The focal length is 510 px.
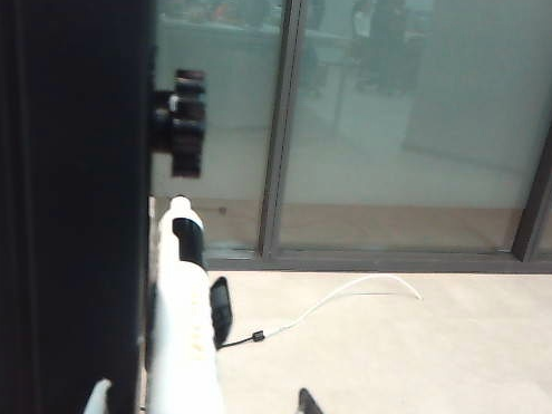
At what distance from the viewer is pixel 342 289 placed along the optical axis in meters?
1.87

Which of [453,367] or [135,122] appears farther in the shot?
[453,367]

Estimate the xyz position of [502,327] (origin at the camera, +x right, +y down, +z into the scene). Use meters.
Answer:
(0.762, 0.406, 1.766)

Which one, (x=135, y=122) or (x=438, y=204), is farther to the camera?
(x=438, y=204)

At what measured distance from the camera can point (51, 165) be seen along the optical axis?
0.287ft

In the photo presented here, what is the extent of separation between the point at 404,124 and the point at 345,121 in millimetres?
220

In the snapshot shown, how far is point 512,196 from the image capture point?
204.8 cm

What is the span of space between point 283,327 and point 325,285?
1.083 ft

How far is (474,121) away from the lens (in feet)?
6.17

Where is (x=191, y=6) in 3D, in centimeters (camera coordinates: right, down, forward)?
(-26.1, -61.8, 154.4)

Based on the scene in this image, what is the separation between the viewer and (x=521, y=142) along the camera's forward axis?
1.95m

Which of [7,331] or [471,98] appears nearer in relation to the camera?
[7,331]

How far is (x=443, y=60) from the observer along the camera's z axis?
176.3cm

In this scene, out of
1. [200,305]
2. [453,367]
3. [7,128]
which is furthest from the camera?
[453,367]

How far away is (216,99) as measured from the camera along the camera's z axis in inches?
66.14

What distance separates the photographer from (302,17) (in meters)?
1.60

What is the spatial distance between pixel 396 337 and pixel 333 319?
0.20 m

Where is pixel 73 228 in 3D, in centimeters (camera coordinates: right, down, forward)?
(-3.8, 0.4, 9.3)

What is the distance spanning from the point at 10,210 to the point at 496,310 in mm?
1994

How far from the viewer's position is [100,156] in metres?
0.09

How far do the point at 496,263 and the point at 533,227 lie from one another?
200mm

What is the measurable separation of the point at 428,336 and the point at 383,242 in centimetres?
46.3

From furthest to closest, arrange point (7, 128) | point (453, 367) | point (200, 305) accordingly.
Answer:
point (453, 367)
point (200, 305)
point (7, 128)
